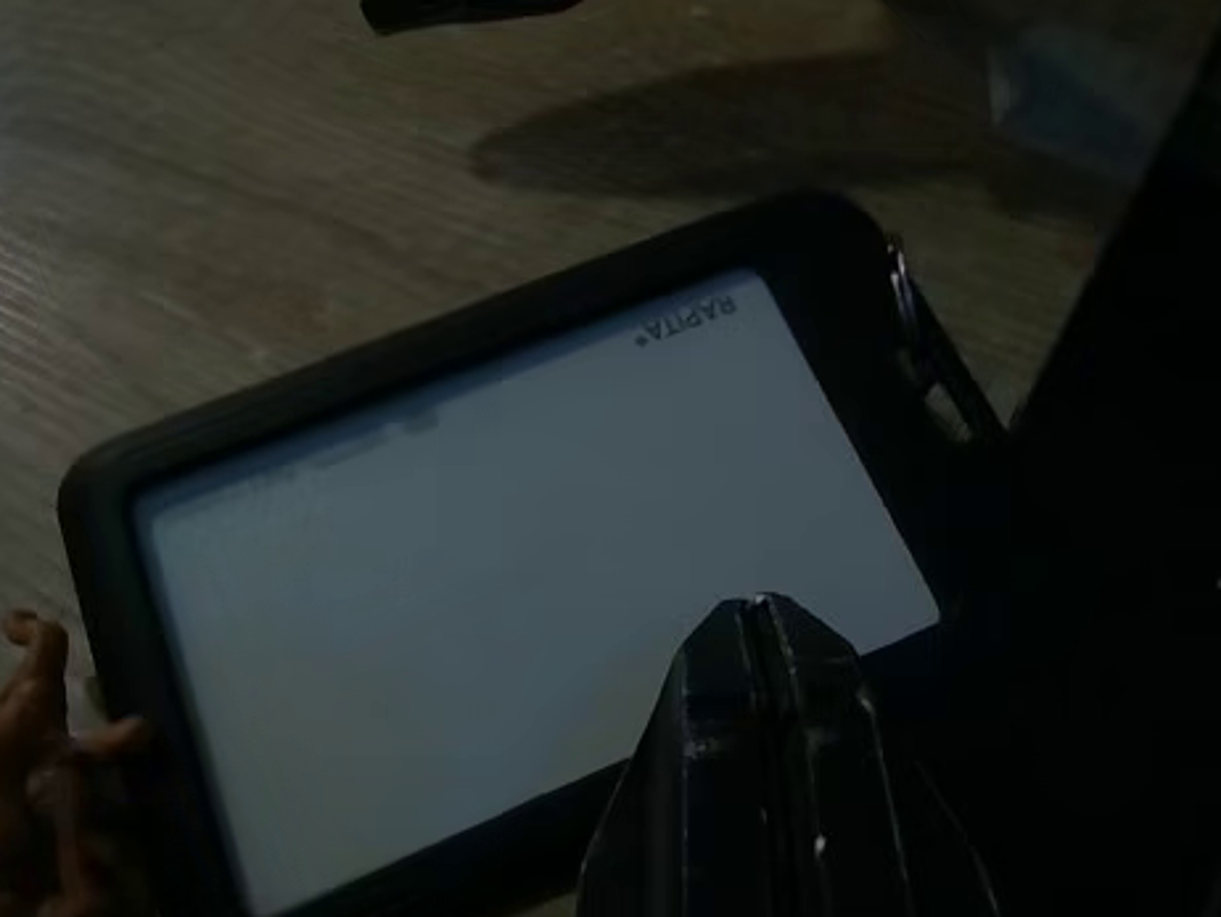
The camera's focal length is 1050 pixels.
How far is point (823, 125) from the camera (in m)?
0.186
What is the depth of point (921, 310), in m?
0.146
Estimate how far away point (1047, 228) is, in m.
0.168
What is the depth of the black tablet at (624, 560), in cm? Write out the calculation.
Actual size ≈ 10.1 cm
Endpoints: (161, 733), (944, 441)
Apparent size = √((944 − 161)² + (733 − 441)²) = 836 px
Depth = focal length × actual size / apparent size = 1050 × 10.1 / 836 = 12.7 cm
